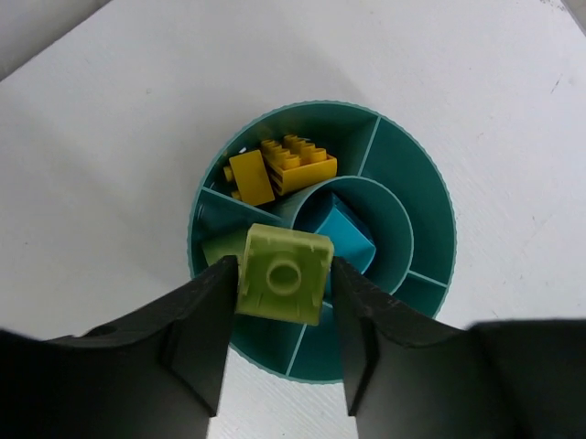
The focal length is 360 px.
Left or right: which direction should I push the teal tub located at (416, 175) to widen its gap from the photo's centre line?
right
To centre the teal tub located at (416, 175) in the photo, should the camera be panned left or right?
right
